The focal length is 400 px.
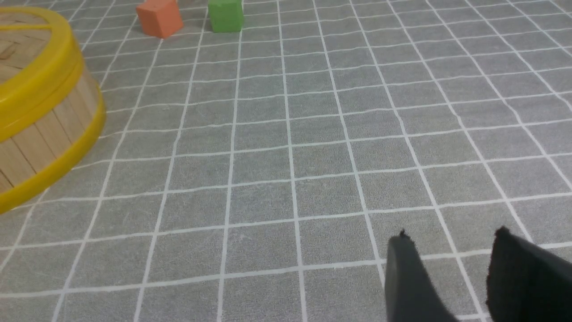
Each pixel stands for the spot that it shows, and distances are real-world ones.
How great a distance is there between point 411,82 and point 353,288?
227 millimetres

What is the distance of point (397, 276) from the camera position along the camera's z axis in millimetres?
91

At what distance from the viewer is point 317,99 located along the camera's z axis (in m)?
0.383

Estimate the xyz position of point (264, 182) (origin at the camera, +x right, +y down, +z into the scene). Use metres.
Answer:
(-0.023, 0.011, 0.310)

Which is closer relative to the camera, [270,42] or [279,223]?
[279,223]

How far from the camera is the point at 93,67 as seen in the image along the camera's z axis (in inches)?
18.10

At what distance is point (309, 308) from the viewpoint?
0.234 m

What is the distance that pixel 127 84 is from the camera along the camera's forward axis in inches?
16.83

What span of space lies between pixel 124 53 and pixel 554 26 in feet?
1.608

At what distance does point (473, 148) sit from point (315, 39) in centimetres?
23.2

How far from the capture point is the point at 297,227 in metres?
0.276

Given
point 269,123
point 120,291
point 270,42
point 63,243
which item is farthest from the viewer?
point 270,42

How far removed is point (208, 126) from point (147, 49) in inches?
7.14

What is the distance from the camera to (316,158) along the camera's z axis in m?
0.325

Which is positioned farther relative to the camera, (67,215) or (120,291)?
(67,215)

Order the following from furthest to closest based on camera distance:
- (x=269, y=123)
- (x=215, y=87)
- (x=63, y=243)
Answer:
(x=215, y=87) → (x=269, y=123) → (x=63, y=243)

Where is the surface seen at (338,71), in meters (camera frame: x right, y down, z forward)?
(0.045, -0.099, 0.416)

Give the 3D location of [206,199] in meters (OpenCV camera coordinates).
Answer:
(-0.066, 0.023, 0.301)

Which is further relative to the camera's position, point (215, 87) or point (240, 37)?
point (240, 37)

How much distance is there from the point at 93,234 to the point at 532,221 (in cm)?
29.7

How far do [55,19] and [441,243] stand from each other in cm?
36.4

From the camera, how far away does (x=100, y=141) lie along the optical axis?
0.360 metres

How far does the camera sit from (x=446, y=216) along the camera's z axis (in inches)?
10.77
